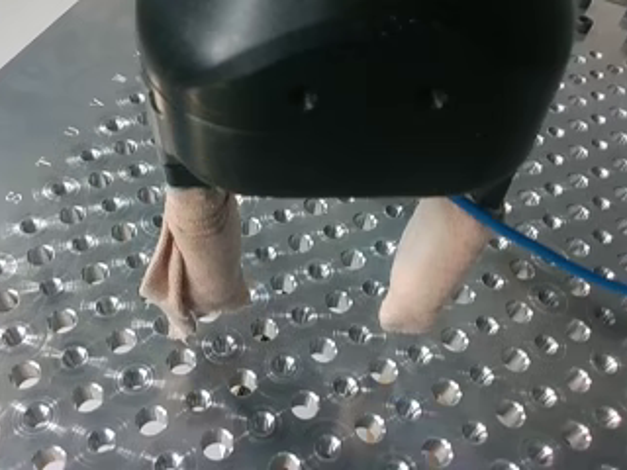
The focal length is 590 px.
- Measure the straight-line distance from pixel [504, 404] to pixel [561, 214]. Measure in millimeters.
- 95 mm
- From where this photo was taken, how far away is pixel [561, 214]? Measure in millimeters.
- 247 mm
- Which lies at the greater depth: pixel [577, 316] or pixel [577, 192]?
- pixel [577, 192]
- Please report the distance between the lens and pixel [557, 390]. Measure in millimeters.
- 193 mm
